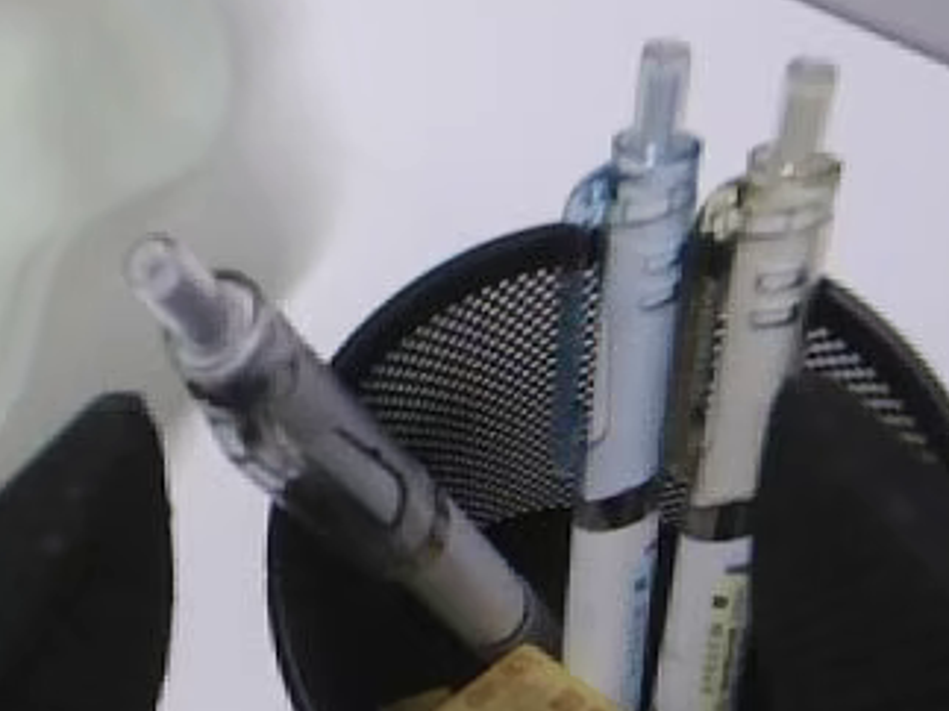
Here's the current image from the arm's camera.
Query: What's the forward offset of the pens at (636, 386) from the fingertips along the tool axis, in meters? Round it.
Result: about 0.03 meters
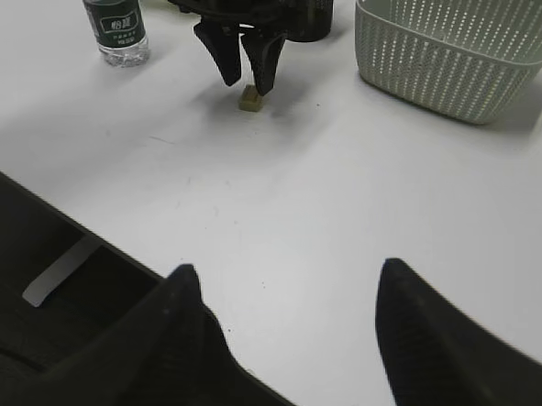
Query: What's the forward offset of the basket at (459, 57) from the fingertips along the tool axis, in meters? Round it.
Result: about 0.36 meters
